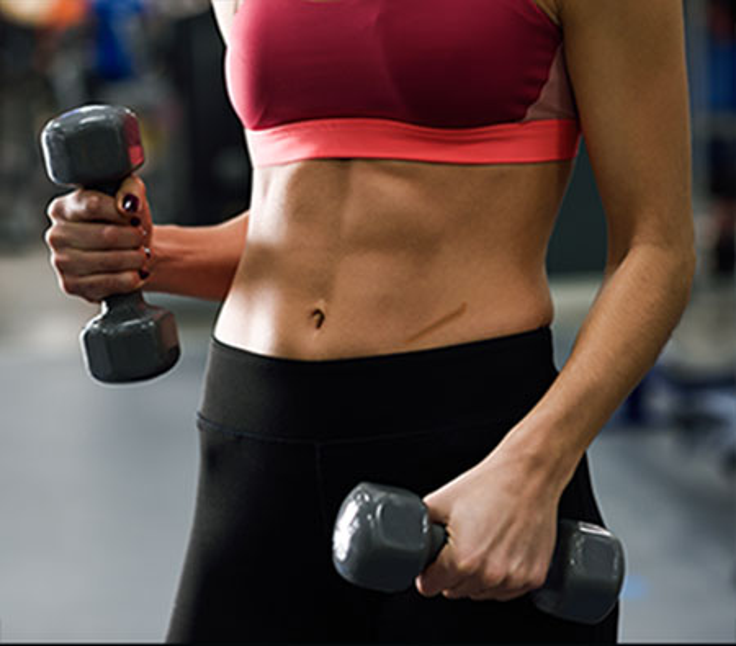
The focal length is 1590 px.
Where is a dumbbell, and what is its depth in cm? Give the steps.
Location: (414, 542)
Opposite edges: (336, 529), (620, 581)
Size in pixels = √((620 - 336)² + (581 - 529)²) = 289 px
Actual size ≈ 20.6 cm
Depth = focal length · actual size / size in pixels = 1590 · 20.6 / 289 = 113.3 cm
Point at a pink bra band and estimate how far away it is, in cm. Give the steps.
Location: (416, 141)
Opposite edges: (249, 141), (579, 138)
Size in pixels = √((579 - 249)² + (141 - 138)²) = 330 px
Actual size ≈ 25.9 cm
Depth = focal length · actual size / size in pixels = 1590 · 25.9 / 330 = 124.8 cm
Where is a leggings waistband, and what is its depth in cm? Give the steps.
Location: (375, 390)
Opposite edges: (201, 403), (555, 373)
Size in pixels = √((555 - 201)² + (403 - 373)²) = 355 px
Actual size ≈ 28.3 cm
Depth = focal length · actual size / size in pixels = 1590 · 28.3 / 355 = 126.8 cm
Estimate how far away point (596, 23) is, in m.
1.180
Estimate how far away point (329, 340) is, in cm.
127.2
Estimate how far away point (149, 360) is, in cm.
131.9
